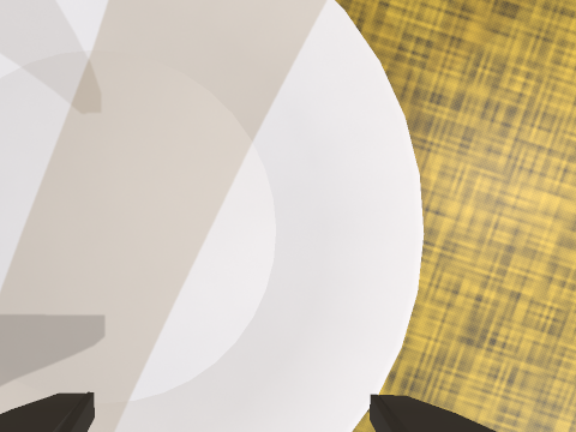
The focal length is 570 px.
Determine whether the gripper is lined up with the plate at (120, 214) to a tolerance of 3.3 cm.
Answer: No.
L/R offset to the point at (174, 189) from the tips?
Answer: 2.4 cm to the left to line up with the point at (174, 189).
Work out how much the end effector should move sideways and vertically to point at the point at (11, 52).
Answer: You'd go 8.9 cm to the left and 10.0 cm up.
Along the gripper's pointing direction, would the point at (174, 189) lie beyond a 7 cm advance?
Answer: Yes.
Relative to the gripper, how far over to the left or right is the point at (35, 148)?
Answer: 8.1 cm to the left or so.
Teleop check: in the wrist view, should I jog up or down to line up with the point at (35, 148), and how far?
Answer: A correction of 6.1 cm up.
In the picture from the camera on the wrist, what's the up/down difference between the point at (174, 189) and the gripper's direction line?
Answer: 4.5 cm up in the wrist view.
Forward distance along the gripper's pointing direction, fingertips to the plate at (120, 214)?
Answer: About 10.8 cm, forward only.
